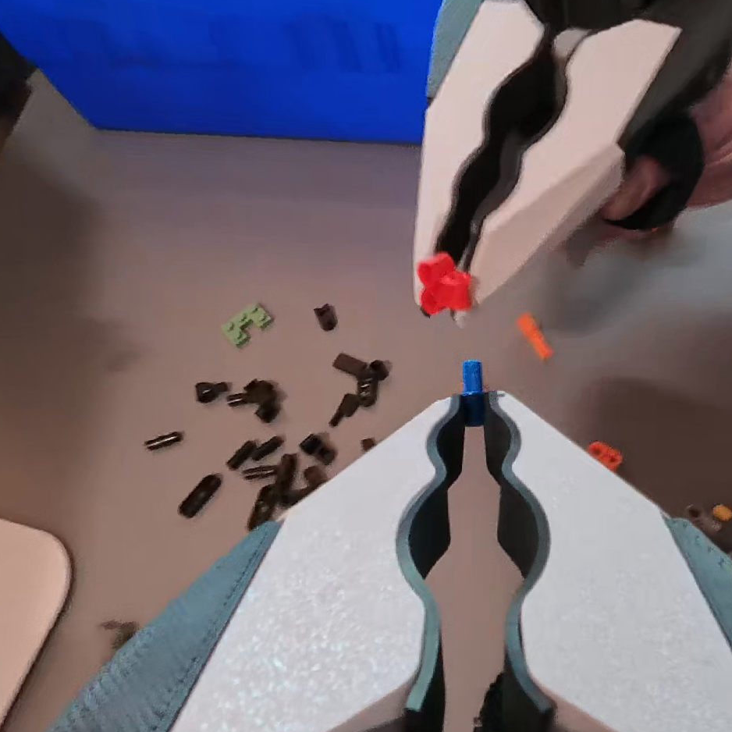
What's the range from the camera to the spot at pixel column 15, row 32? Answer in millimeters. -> 423
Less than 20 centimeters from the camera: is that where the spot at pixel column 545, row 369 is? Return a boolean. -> False
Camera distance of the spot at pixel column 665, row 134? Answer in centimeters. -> 19
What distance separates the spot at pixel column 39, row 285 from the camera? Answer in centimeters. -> 42
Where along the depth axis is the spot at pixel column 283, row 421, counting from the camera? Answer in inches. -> 13
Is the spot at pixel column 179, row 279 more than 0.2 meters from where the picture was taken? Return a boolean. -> True
